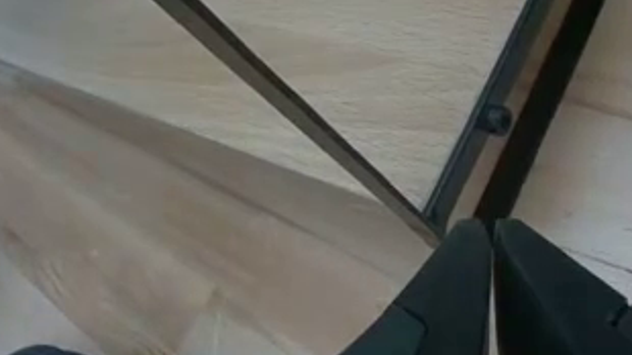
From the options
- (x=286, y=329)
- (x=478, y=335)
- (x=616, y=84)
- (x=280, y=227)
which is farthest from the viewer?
(x=280, y=227)

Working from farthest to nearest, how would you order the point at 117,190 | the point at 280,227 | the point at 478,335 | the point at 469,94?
the point at 117,190 → the point at 280,227 → the point at 469,94 → the point at 478,335

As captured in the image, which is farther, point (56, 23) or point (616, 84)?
point (56, 23)

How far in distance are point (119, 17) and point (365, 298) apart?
0.172 metres

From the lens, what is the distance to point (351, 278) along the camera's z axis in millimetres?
231

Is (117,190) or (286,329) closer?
(286,329)

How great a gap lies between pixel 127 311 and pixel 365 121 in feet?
0.465

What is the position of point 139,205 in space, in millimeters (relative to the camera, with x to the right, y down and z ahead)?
(-76, 11, 311)

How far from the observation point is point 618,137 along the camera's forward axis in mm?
196

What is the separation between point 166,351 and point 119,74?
11.1 cm

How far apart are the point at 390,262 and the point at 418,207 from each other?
4.8 cm

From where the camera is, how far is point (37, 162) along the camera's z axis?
372mm

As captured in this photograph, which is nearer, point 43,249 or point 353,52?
point 353,52

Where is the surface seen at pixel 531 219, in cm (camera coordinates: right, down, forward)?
(6.8, 1.3, 20.2)

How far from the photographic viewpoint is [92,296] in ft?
0.986

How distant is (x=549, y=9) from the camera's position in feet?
0.628

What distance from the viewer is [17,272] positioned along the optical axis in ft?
1.107

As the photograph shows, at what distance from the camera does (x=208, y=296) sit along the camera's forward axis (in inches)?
10.38

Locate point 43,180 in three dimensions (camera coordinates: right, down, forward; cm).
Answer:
(-13.4, 0.1, 36.0)

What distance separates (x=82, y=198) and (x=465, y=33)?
215 millimetres

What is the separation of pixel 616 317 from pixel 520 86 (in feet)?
0.464

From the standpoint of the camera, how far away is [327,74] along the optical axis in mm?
218

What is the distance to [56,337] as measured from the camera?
0.301 m
